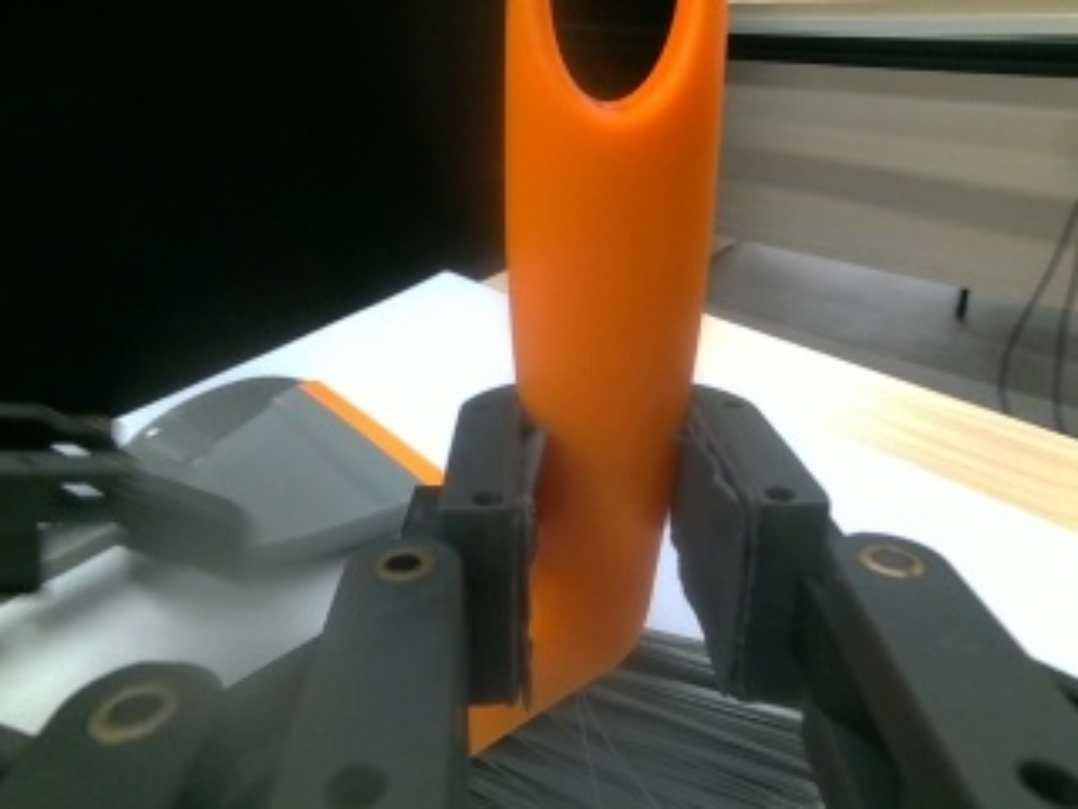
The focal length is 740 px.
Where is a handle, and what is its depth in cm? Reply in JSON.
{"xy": [604, 217], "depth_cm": 7.9}
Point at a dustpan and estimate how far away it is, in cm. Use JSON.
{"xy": [274, 456], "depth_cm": 43.9}
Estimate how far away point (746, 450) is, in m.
0.084
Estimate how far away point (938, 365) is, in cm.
155.1
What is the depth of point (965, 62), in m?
0.877
